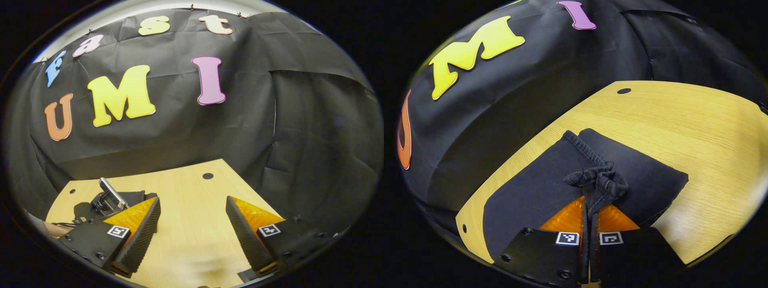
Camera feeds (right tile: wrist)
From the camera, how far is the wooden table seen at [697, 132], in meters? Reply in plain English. The camera is separated from the wooden table seen at [697, 132] by 0.158 m.
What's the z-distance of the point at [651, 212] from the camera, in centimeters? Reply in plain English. Seen from the camera, the point at [651, 212] lies at a depth of 10.5 cm.
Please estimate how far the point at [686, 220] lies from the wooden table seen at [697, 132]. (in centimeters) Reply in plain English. The actual distance between the point at [686, 220] and the wooden table seen at [697, 132] is close to 18.3 cm.
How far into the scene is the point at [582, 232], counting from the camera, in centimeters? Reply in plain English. Measured from the camera, the point at [582, 232] is 7.1 cm away.
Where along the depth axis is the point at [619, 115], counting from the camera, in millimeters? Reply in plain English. The range from the camera to the point at [619, 115] is 306 mm.
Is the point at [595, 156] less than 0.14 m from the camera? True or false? false
